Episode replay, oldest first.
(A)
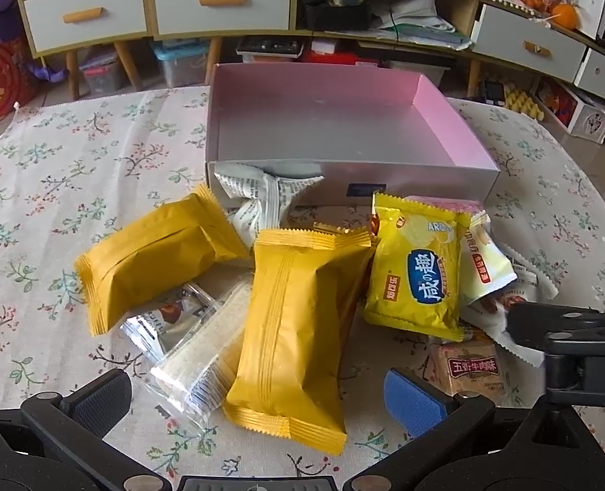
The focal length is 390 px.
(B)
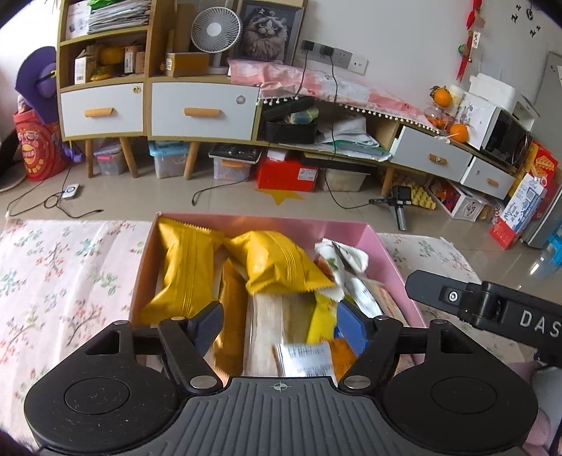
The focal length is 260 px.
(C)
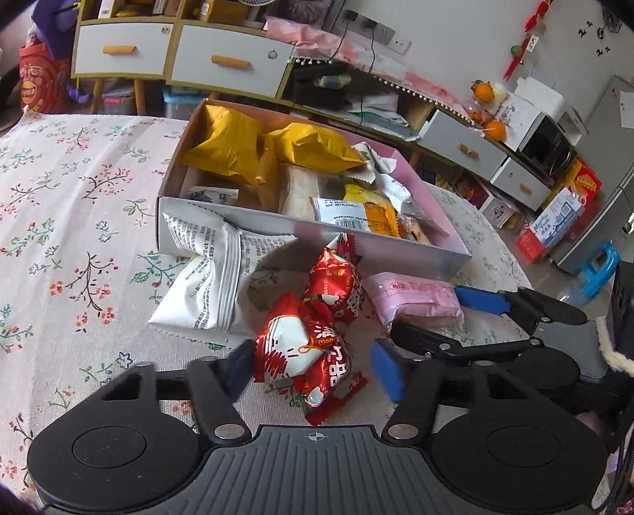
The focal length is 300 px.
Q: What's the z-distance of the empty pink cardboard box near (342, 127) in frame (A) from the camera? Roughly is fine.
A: Estimated at 0.40 meters.
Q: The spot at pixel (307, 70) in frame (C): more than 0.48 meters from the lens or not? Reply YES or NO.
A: YES.
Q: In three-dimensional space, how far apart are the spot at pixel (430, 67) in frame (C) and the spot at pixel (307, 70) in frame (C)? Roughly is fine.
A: I'd say 0.65 meters.
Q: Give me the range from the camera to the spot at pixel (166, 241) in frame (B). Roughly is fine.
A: 0.23 meters, roughly.
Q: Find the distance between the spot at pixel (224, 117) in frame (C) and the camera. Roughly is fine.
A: Estimated at 0.23 meters.
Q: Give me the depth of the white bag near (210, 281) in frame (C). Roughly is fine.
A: That's 0.13 meters.
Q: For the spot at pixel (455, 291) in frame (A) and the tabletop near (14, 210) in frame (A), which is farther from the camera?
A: The tabletop near (14, 210) in frame (A).
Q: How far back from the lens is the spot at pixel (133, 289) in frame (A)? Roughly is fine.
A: That's 0.22 meters.
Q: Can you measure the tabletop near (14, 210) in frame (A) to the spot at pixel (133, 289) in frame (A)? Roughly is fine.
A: Roughly 0.19 meters.
